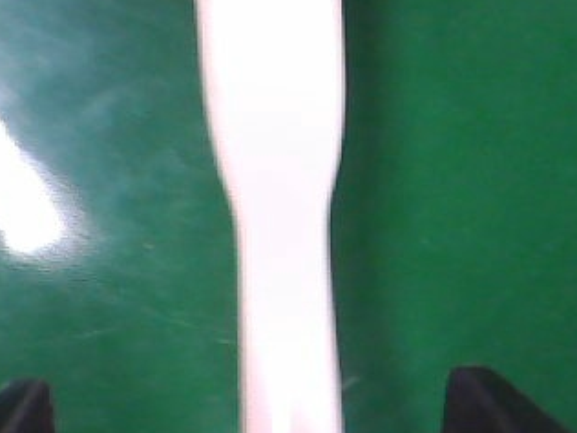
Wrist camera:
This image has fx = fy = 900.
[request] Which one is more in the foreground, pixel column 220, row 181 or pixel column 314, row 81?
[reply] pixel column 314, row 81
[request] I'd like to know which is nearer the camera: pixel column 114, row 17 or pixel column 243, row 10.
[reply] pixel column 243, row 10
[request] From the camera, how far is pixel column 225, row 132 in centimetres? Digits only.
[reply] 23.2
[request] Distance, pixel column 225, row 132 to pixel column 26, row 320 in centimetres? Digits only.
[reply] 10.0
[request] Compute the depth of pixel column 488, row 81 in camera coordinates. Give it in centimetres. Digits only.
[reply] 29.5
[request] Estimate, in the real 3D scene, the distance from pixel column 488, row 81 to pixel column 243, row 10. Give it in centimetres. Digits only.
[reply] 9.9
